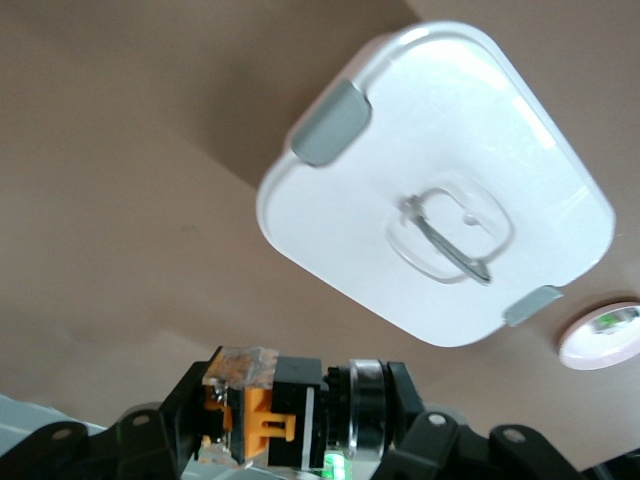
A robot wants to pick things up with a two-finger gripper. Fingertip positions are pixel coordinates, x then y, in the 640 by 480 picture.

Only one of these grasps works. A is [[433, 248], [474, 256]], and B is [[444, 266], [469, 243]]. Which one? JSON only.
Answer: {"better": "B", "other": "finger_hits_object"}

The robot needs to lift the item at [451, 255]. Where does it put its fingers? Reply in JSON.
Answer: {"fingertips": [[436, 259], [463, 236]]}

